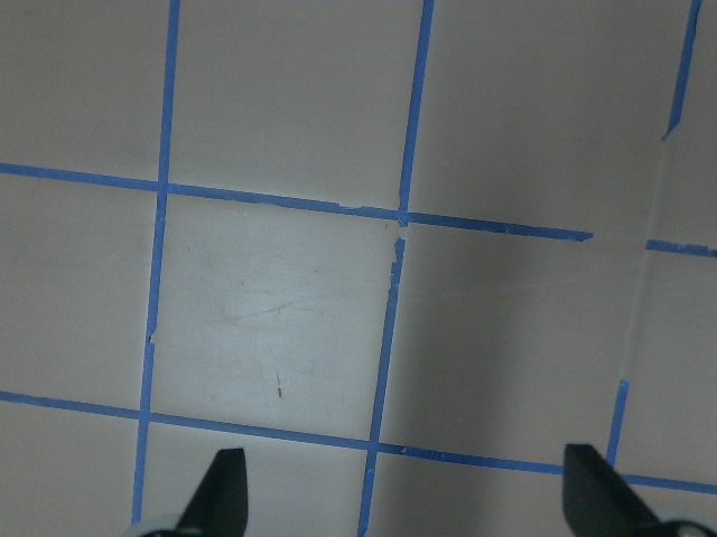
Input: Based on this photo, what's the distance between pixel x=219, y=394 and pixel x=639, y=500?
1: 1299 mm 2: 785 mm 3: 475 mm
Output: 3
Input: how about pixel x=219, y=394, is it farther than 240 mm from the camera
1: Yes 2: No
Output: 1
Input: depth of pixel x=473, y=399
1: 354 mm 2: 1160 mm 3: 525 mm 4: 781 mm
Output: 3
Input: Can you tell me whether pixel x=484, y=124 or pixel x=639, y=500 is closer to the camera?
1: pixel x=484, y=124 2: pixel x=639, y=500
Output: 2
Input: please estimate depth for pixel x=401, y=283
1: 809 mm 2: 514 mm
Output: 2
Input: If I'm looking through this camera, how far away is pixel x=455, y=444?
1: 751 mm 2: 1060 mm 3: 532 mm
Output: 3
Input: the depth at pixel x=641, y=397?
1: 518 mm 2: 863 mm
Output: 1
